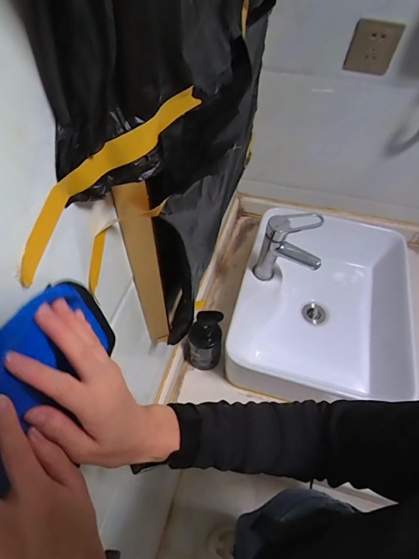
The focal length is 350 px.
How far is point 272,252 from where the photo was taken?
27.24 inches

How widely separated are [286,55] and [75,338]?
101.0 centimetres

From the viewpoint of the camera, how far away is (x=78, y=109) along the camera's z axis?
21.7 cm

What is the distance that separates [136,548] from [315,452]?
0.946 m

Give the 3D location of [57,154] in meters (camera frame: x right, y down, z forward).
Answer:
(-0.102, -0.084, 0.233)

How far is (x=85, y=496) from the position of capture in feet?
0.920

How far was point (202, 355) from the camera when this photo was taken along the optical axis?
28.16 inches

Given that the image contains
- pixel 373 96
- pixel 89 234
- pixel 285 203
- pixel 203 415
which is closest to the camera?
pixel 89 234

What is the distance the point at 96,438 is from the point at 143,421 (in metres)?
0.046

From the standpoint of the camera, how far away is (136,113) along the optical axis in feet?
0.811

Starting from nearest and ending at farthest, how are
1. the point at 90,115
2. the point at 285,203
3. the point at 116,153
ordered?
the point at 90,115 → the point at 116,153 → the point at 285,203

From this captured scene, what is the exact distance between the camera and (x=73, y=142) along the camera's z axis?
22.9 cm

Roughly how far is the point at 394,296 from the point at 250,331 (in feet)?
1.237

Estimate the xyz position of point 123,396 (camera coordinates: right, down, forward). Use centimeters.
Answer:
(-7.7, 10.4, 30.8)

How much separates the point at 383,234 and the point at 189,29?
739 mm

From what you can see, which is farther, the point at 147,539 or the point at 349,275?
the point at 147,539

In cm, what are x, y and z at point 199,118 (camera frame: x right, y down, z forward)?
(-1.0, -15.8, 34.0)

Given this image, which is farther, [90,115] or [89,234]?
[89,234]

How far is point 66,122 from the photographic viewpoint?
0.222m

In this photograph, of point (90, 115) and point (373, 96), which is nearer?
point (90, 115)

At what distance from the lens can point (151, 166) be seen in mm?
269

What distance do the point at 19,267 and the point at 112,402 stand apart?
13.4cm

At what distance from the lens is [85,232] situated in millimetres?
292
